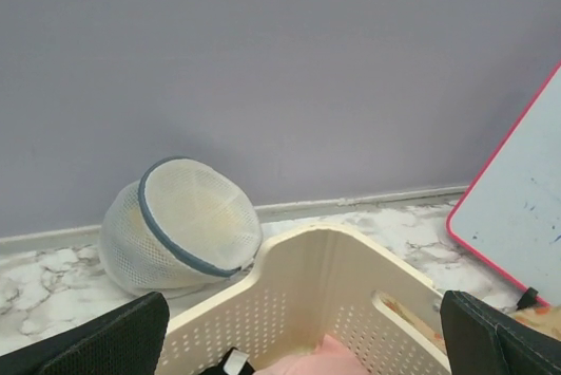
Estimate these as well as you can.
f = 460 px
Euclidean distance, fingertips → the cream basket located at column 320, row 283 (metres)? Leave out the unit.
0.302

